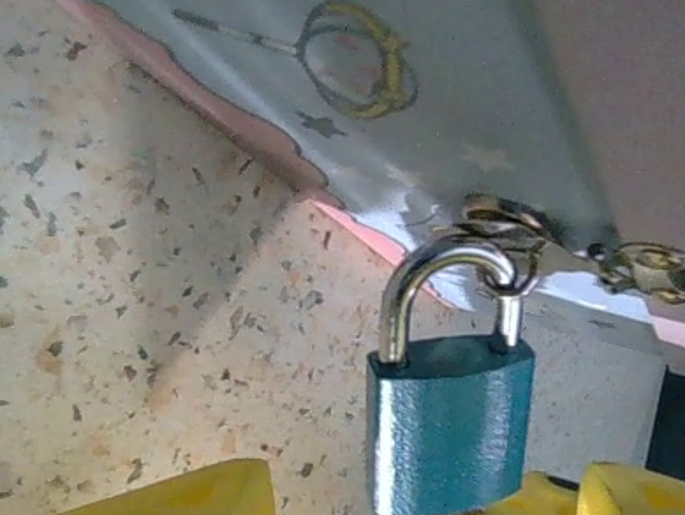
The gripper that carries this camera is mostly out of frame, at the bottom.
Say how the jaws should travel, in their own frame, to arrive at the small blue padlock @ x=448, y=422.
0.1 inches to the right; 0.3 inches up; 0.3 inches forward.
